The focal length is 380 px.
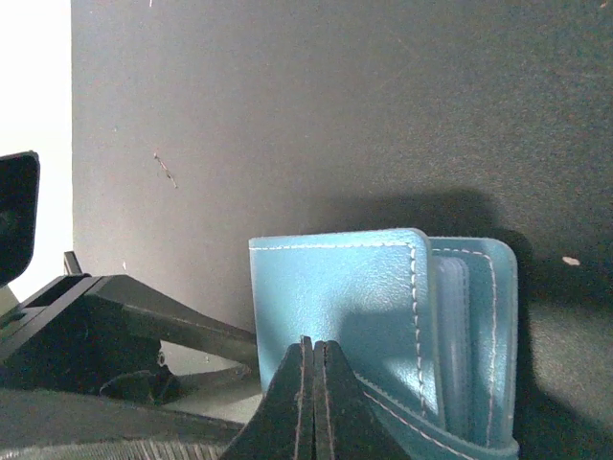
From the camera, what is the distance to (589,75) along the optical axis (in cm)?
6.5

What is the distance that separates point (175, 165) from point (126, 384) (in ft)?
0.391

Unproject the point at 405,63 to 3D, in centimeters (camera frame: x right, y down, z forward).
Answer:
(2.6, -4.2, 9.4)

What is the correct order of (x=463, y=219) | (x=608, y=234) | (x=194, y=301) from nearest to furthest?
(x=608, y=234), (x=463, y=219), (x=194, y=301)

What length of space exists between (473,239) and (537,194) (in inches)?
0.58

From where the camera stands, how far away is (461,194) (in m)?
0.085

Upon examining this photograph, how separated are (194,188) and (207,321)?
0.083 m

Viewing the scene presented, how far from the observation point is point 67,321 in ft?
0.434

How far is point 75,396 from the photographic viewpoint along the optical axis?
0.099m

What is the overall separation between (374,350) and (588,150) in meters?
0.058

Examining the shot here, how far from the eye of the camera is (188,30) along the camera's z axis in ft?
0.621

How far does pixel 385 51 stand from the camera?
0.321 feet

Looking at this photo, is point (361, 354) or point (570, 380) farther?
point (361, 354)

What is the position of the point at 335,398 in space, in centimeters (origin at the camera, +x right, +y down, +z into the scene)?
(0.6, 3.0, 6.7)

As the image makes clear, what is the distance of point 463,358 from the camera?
0.256ft

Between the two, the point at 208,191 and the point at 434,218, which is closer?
the point at 434,218

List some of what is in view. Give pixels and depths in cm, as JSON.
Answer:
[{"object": "card holder", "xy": [335, 287], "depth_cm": 9.7}]

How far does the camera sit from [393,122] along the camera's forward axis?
98 mm
